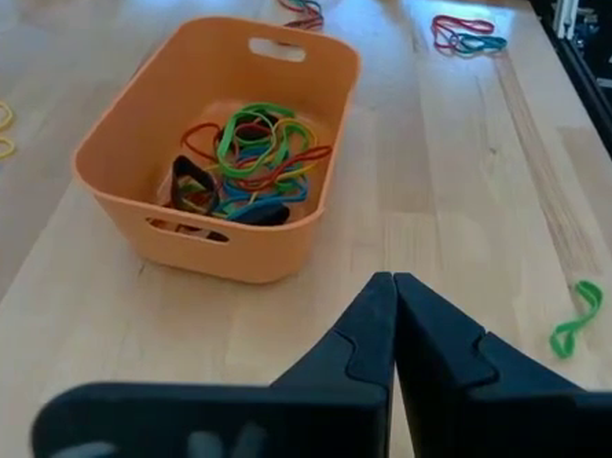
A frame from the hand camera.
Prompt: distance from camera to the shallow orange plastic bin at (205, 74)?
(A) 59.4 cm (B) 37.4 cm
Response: (B)

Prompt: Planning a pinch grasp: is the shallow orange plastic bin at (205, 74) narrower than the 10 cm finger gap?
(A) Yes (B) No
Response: (B)

